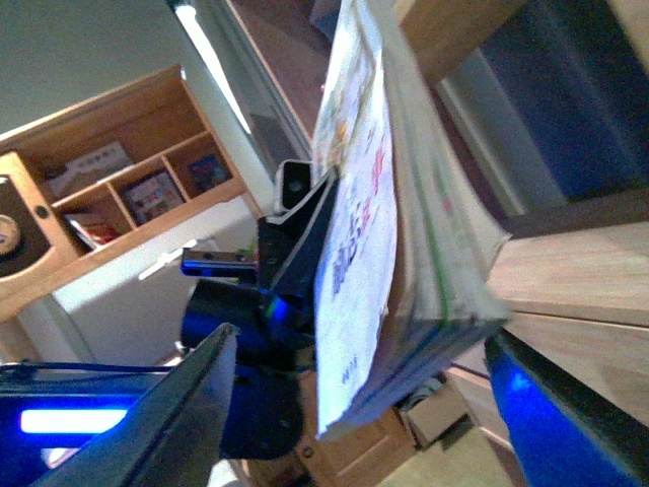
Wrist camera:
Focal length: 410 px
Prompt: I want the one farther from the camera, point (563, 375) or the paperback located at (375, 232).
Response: The paperback located at (375, 232).

